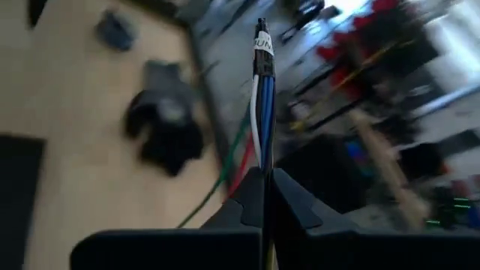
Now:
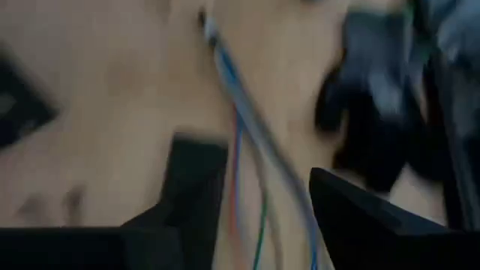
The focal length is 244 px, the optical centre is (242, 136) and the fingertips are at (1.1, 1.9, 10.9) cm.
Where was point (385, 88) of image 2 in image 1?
[171, 106]
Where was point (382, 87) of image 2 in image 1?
[168, 105]
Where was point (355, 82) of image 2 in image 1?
[151, 104]
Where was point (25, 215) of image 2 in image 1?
out of view
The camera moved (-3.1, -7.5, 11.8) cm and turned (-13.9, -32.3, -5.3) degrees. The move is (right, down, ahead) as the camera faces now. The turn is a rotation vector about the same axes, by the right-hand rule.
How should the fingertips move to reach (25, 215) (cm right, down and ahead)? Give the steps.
In image 1: out of view, so can't triangulate
Estimated depth ≈ 17.6 cm
Right of the camera ≈ -16.0 cm
Down from the camera ≈ 5.8 cm
From the fingertips = (right, down, depth) - fingertips = (-16.0, 5.8, 17.6) - (1.1, 1.9, 10.9) = (-17.1, 3.9, 6.7) cm
Would the fingertips close on that exact spot? no
